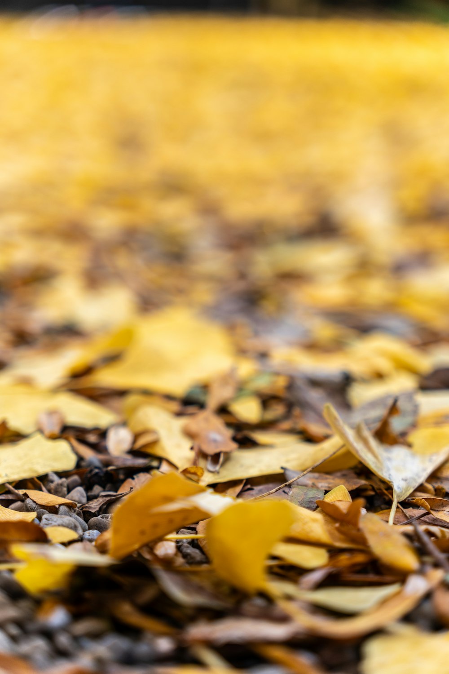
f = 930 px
Question: Compare the small stick at x=297, y=476 with the dry leaf at x=369, y=617: which one is closer to the camera?
Answer: dry leaf

Question: which one is more distant pixel x=231, y=546 or pixel x=261, y=385
Answer: pixel x=261, y=385

Question: Along the viewing direction, how far away is the golden leaf at x=246, y=540 (centimeters)? Number only.
Answer: 30.6

Question: Which one's nearer, pixel x=163, y=443 or the small pebble at x=62, y=522?
Answer: small pebble at x=62, y=522

